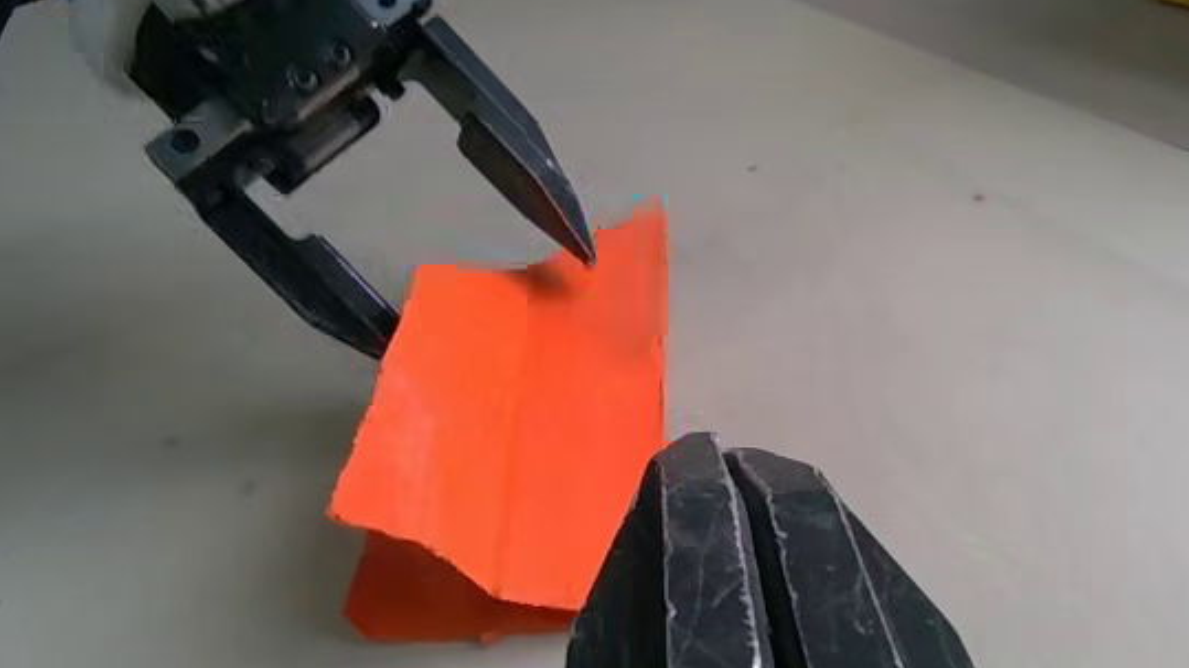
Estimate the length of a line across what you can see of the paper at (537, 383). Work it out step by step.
Actual size ≈ 6.7 cm
Edge pixels: (398, 332), (664, 431)
Size in the image = √((664 − 398)² + (431 − 332)²) = 284 px
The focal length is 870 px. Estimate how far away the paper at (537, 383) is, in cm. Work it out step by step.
Distance = focal length × actual size ÷ size in the image = 870 × 6.7 ÷ 284 = 20.5 cm
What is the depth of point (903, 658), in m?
0.063
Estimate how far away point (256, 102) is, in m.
0.189
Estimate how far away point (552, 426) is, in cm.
21.4
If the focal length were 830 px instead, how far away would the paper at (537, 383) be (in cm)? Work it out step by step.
Distance = focal length × actual size ÷ size in the image = 830 × 6.7 ÷ 284 = 19.6 cm
